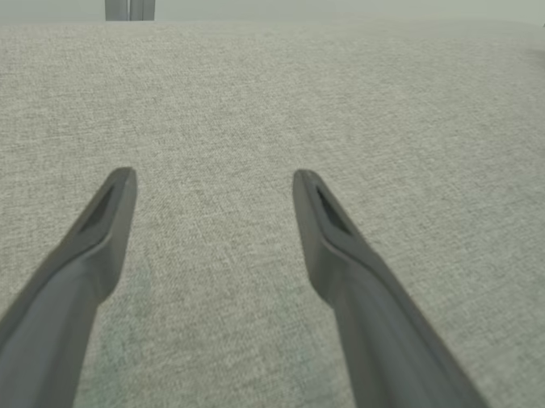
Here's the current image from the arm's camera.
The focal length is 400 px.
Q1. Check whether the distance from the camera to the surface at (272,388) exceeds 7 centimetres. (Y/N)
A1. Y.

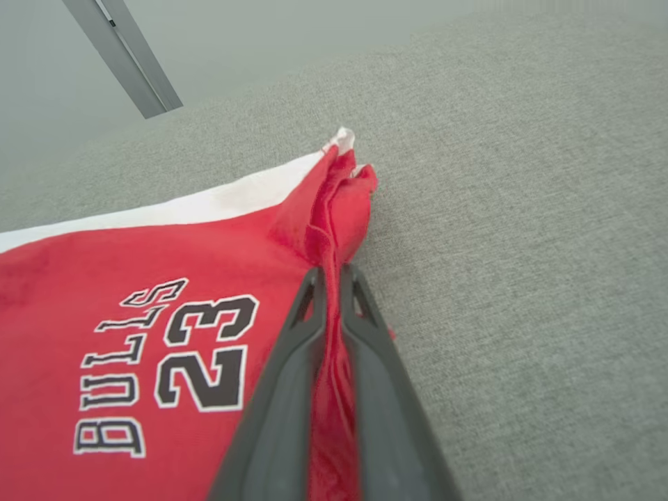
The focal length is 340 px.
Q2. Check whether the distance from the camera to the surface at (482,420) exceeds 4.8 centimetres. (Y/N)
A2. Y.

